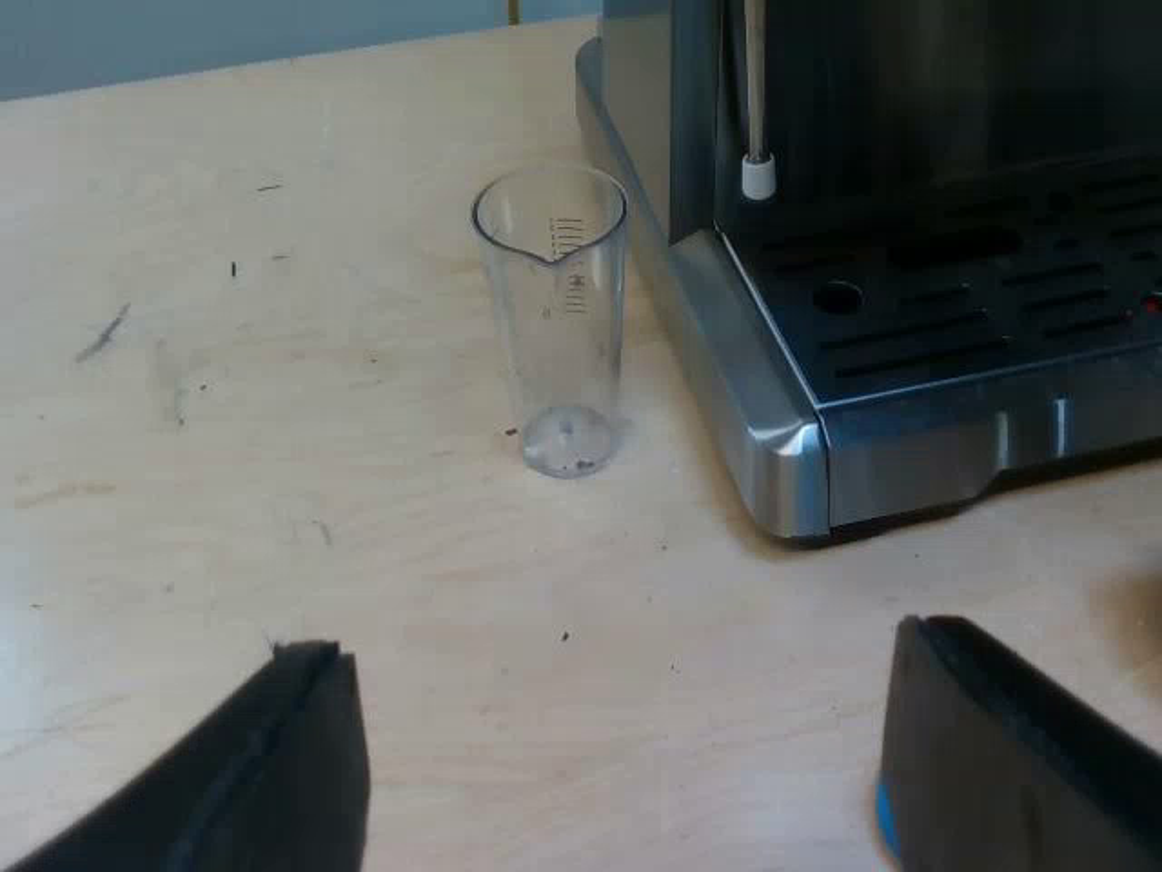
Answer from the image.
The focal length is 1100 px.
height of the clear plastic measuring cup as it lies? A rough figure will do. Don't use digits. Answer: eleven centimetres
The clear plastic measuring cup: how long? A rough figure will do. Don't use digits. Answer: twelve centimetres
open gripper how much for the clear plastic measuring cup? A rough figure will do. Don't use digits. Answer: five centimetres
